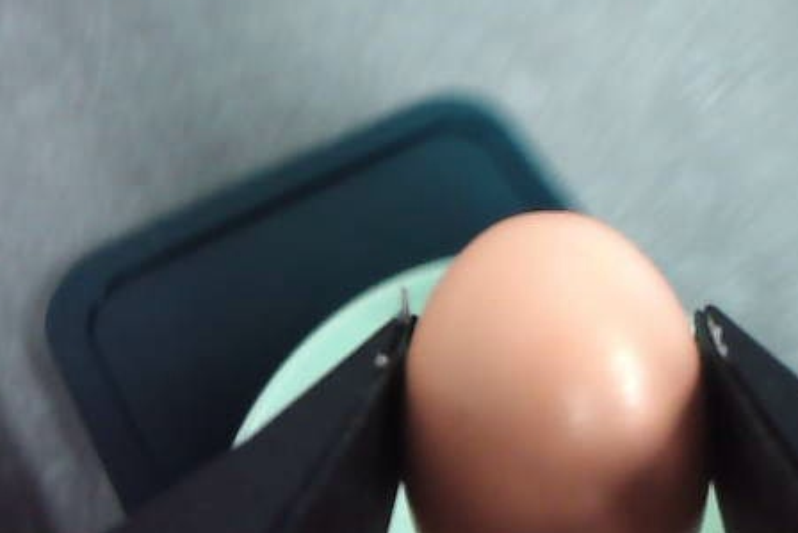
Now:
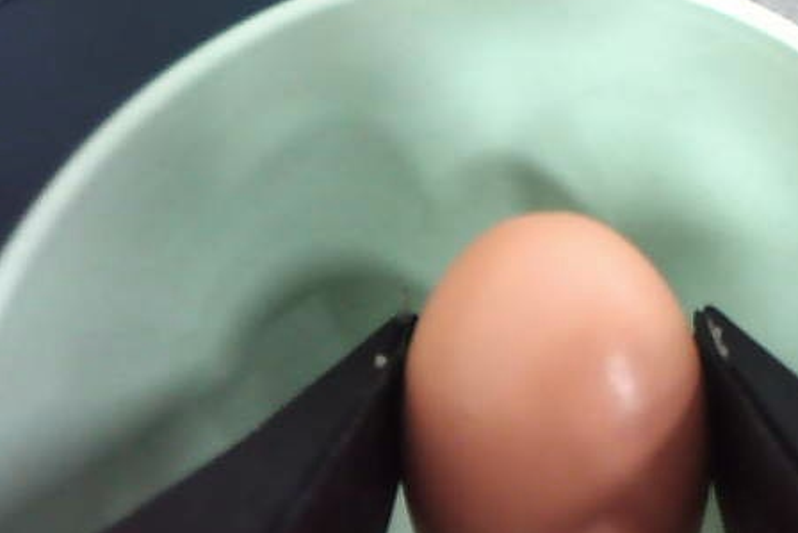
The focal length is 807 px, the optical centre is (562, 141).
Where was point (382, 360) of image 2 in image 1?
on the gripper
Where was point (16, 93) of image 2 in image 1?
[185, 313]
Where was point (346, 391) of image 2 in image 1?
on the gripper
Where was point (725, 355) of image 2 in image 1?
on the gripper
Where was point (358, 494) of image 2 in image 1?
on the gripper
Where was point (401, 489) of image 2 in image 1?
on the gripper
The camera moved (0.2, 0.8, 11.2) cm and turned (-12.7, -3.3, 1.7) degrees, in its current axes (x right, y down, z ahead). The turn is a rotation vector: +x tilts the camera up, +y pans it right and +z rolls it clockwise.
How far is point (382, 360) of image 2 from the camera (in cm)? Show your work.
Same point in image 1: it moves with the camera, so can't triangulate
Estimated depth ≈ 10.8 cm
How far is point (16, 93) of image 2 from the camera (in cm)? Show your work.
Same point in image 1: (185, 313)
Lens distortion: small
Corrected for the turn = (185, 313) rotated by (12.7, 3.3, -1.7) degrees = (251, 140)
Parallax in x = 251 − 16 = 235 px
Pixels from centre = 251 − 562 = -311 px
Depth = (focal length × move right − pixels from centre × move ahead) ÷ parallax = (807 × 0.2 − (-311) × 11.2) ÷ 235 = (161.4 − (-3483.2)) ÷ 235 = 3644.6 ÷ 235 = 15.5 cm
